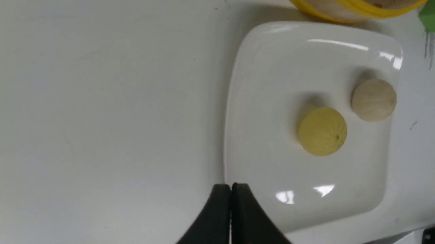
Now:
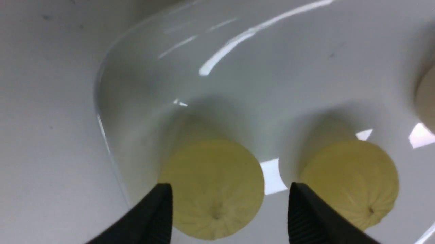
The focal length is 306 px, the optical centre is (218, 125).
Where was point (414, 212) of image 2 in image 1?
[342, 168]
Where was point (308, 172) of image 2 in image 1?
[304, 118]
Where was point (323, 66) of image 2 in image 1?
[318, 66]
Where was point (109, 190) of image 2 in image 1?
[205, 101]
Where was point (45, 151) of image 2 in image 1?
[185, 66]
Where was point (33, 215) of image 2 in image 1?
[161, 103]
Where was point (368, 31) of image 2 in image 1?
[338, 55]
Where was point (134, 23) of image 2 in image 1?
[249, 15]
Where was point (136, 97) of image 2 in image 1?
[240, 51]
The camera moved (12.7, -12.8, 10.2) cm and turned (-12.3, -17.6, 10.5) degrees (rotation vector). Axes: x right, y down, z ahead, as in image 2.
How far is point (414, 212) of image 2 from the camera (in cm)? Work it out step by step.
Match in image 1: (342, 168)
Lens distortion: small
Without the rotation = (342, 168) rotated by (12.3, 17.6, -10.5) degrees = (473, 66)
Parallax in y = 66 − 212 = -146 px
Pixels from centre = 66 − 125 = -59 px
Depth = (focal length × move down − pixels from centre × move ahead) / parallax = (306 × (-12.8) − (-59) × 10.2) / (-146) = (-3916.8 − (-601.8)) / (-146) = -3315 / (-146) = 22.7 cm
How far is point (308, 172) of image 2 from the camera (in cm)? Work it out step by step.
Match in image 1: (304, 118)
Lens distortion: small
Without the rotation = (304, 118) rotated by (12.3, 17.6, -10.5) degrees = (414, 16)
Parallax in y = 16 − 172 = -156 px
Pixels from centre = 16 − 125 = -109 px
Depth = (focal length × move down − pixels from centre × move ahead) / parallax = (306 × (-12.8) − (-109) × 10.2) / (-156) = (-3916.8 − (-1111.8)) / (-156) = -2805 / (-156) = 18.0 cm
